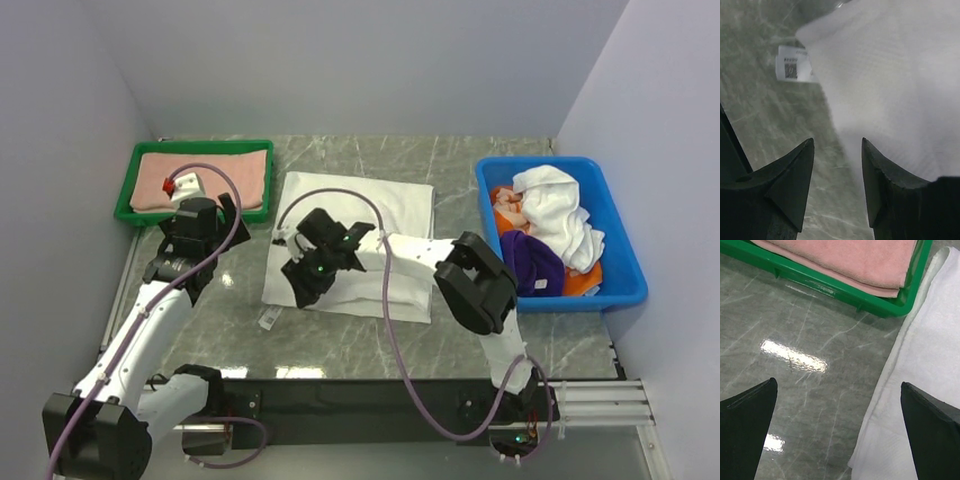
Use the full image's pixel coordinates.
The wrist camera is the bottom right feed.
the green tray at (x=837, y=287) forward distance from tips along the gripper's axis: 15.8 centimeters.
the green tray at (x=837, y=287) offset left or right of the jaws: Left by 0.8 centimeters.
